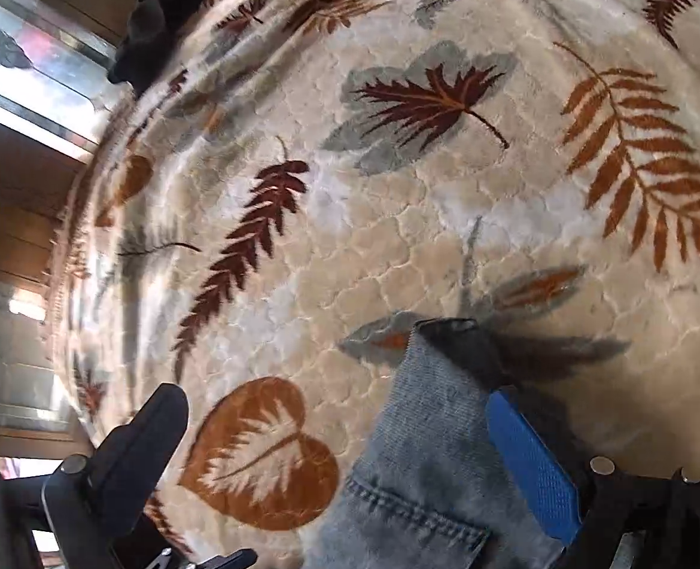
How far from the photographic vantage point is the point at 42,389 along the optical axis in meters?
0.873

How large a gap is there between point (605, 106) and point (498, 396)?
0.208 meters

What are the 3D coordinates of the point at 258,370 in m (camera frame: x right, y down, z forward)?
(-0.066, 0.063, 0.257)

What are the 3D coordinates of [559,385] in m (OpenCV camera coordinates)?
(0.112, 0.054, 0.168)

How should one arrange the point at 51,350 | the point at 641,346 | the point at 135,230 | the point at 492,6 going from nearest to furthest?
the point at 641,346, the point at 492,6, the point at 135,230, the point at 51,350

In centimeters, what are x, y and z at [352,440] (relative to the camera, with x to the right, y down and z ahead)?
(0.2, 9.6, 21.3)

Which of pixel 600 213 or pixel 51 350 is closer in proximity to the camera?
pixel 600 213

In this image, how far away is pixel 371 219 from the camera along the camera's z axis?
0.245 m

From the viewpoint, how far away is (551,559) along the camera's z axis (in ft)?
0.336

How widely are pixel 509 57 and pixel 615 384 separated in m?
0.236

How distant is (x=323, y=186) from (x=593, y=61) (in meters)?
0.232

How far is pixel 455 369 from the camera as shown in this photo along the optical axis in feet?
0.497

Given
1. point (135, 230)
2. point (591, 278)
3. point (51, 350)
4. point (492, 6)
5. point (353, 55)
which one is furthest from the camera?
point (51, 350)

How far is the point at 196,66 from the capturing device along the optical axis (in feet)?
1.394

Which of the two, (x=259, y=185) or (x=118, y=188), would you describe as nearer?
(x=259, y=185)

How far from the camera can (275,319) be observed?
0.262 metres

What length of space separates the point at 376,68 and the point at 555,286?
23.3 cm

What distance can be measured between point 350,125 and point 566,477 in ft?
0.909

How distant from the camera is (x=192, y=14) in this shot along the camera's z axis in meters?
0.485

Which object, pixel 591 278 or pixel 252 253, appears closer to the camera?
pixel 591 278

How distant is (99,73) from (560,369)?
1.217 metres

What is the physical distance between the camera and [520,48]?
219mm

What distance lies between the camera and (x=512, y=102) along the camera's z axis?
0.707 feet
